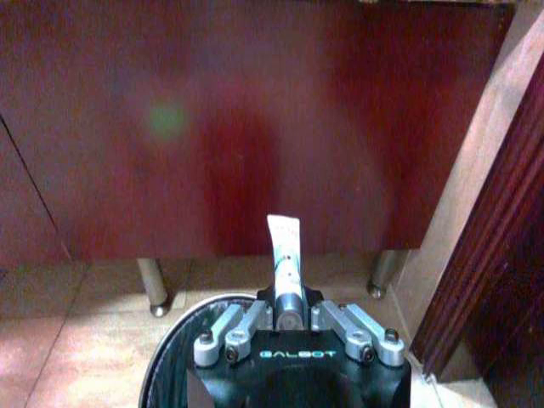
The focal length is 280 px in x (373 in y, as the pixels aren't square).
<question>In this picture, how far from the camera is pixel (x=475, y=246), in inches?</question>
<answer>About 19.0in</answer>
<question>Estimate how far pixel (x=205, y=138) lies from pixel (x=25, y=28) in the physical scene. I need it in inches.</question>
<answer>About 9.9in</answer>
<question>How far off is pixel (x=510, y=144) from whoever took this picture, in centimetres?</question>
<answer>About 41.2cm</answer>
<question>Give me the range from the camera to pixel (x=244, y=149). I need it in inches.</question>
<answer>About 18.8in</answer>
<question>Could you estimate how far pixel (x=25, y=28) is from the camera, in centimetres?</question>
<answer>About 36.4cm</answer>
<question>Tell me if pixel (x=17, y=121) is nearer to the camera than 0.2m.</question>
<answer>No</answer>
